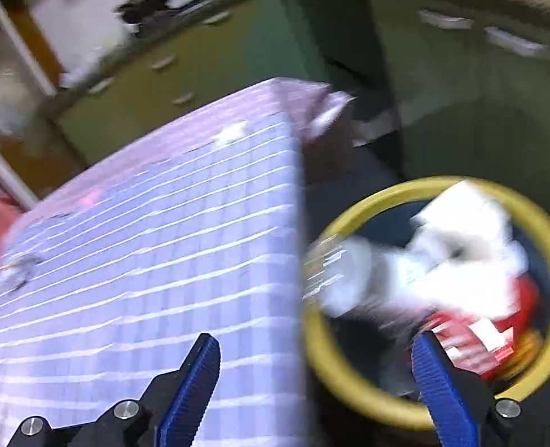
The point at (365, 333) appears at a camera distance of 269 mm.
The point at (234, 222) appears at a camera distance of 321 mm.
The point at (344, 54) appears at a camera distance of 1124 mm.
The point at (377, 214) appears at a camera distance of 343 mm.
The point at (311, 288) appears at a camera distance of 271 mm.
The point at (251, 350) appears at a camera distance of 224 mm.
